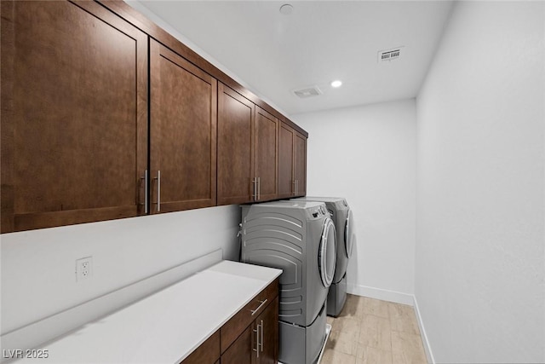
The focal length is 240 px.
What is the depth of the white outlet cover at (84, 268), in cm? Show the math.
Endpoints: (83, 257), (82, 280)
Actual size ≈ 11.5 cm
Size in pixels = √((83 - 82)² + (280 - 257)²) = 23 px
Depth = focal length · actual size / size in pixels = 240 · 11.5 / 23 = 120.0 cm
